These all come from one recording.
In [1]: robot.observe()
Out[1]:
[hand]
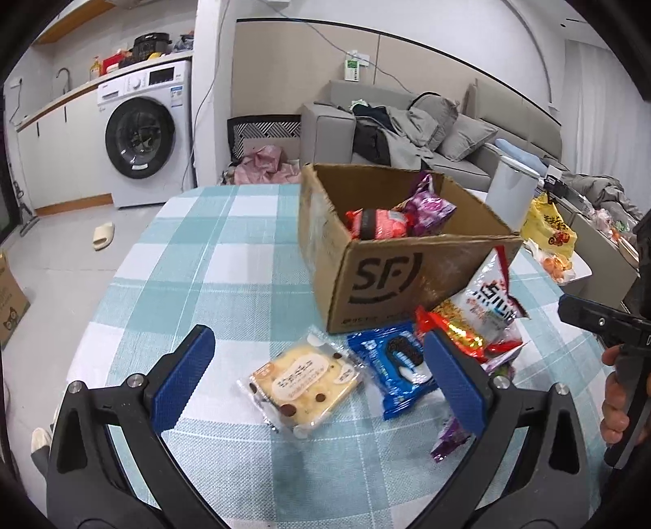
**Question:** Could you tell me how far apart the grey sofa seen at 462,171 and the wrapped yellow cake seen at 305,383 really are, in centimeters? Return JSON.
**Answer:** {"estimate_cm": 185.8}

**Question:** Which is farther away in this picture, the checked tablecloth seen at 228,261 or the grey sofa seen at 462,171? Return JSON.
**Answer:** {"estimate": "grey sofa"}

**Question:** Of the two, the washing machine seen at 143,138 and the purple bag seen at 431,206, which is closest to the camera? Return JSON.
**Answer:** {"estimate": "purple bag"}

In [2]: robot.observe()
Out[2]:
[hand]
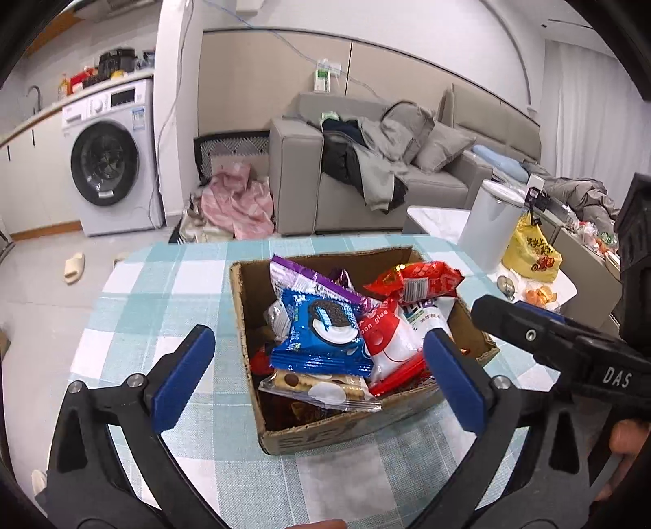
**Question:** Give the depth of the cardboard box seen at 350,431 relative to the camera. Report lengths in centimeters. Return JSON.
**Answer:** {"estimate_cm": 19.6}

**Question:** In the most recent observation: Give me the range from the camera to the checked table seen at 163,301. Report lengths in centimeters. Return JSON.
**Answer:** {"estimate_cm": 37.0}

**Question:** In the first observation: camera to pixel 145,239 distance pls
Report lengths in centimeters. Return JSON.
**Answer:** {"estimate_cm": 38.1}

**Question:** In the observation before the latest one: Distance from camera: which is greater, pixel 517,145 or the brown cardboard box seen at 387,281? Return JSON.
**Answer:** {"estimate": "pixel 517,145"}

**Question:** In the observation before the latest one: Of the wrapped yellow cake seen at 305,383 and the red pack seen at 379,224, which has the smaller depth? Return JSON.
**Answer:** {"estimate": "wrapped yellow cake"}

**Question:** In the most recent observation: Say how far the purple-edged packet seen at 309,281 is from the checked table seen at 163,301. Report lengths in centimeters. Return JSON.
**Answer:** {"estimate_cm": 29.7}

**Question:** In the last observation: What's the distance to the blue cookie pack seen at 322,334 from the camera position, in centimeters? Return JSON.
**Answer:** {"estimate_cm": 17.9}

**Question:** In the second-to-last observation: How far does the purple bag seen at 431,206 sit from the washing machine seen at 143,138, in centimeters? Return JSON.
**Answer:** {"estimate_cm": 182.6}

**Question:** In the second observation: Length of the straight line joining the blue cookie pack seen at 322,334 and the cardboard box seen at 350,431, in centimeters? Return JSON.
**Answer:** {"estimate_cm": 11.6}

